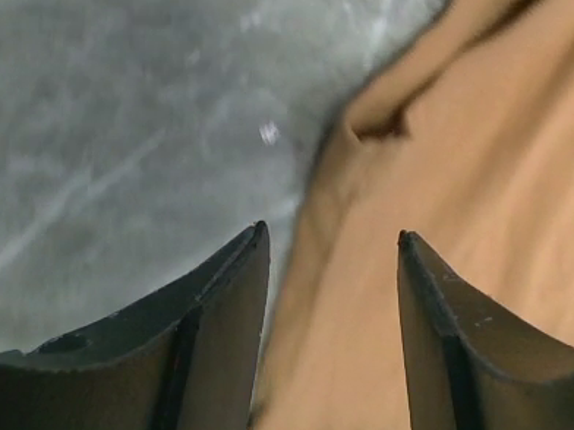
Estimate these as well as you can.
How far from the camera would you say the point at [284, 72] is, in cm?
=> about 17.5cm
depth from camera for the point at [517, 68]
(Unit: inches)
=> about 8.8in
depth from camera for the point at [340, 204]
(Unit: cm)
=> about 21.3cm
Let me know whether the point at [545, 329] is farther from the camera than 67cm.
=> no
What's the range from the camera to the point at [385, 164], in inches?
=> about 8.3in
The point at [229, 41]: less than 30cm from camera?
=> yes
